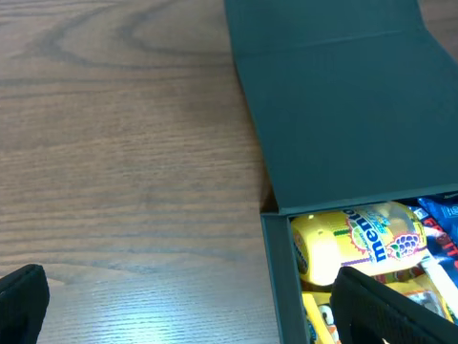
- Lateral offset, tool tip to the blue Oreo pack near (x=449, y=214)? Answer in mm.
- 223 millimetres right
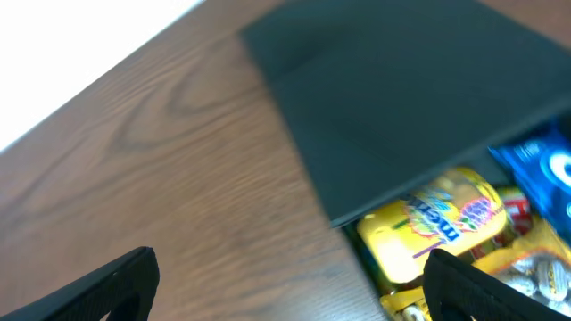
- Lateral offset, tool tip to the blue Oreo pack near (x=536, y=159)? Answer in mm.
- 184 millimetres right
